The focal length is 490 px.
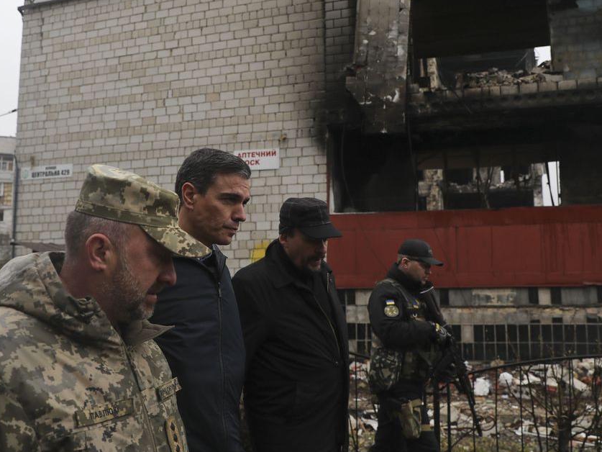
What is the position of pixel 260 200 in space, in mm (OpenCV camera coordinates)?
(-884, -562, 10852)

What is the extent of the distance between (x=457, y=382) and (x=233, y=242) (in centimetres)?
714

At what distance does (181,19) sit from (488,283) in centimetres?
919

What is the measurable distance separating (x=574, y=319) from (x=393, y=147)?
5099 millimetres

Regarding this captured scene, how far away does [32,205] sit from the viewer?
12.3m

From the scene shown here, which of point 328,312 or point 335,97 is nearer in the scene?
point 328,312

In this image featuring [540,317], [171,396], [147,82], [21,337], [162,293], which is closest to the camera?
[21,337]

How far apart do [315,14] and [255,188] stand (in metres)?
4.11

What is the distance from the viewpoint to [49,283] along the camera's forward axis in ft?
3.99

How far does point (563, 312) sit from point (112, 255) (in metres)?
9.82

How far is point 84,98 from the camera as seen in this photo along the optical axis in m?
12.3

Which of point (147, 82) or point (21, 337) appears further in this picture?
point (147, 82)

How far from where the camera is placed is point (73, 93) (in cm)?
1234

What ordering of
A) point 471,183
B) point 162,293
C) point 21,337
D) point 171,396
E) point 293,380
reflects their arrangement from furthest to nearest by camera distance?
1. point 471,183
2. point 293,380
3. point 162,293
4. point 171,396
5. point 21,337

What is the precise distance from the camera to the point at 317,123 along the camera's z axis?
34.8ft

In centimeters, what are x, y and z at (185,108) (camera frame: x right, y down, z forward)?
(-269, -275, 1156)

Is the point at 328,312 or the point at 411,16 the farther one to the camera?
the point at 411,16

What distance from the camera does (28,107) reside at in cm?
1258

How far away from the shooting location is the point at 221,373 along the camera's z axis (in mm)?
1945

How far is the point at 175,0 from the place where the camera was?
11886mm

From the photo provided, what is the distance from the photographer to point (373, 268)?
10.2 metres

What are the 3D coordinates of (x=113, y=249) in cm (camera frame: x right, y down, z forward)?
(-49, 6, 130)

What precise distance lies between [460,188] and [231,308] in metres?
16.7
